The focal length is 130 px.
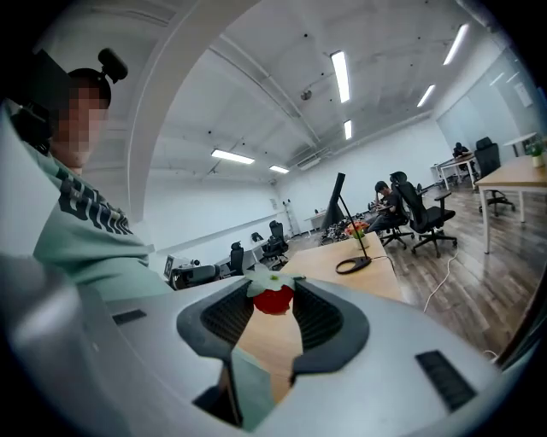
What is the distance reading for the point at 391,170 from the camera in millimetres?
3770

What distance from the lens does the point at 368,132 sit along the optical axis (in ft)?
11.99

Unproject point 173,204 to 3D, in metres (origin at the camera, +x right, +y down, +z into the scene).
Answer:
(-2.410, -0.287, 2.587)

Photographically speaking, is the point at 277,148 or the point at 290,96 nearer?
the point at 290,96

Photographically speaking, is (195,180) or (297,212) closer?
(195,180)

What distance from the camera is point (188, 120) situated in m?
1.81

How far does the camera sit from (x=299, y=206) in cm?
591.2

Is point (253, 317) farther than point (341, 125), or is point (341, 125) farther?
point (341, 125)

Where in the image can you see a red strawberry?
(273,300)

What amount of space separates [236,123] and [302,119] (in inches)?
73.00

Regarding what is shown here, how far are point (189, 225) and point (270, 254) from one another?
6.797ft

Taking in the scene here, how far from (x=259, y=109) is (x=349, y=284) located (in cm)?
323.9

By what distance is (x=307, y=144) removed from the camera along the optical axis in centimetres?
454.5

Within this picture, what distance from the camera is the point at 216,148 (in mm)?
2179

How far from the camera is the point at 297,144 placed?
4294 millimetres

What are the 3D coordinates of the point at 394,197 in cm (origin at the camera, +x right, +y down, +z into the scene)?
(192.4, -30.4, 161.6)

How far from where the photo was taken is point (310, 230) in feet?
18.96

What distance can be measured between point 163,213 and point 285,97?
362.5cm
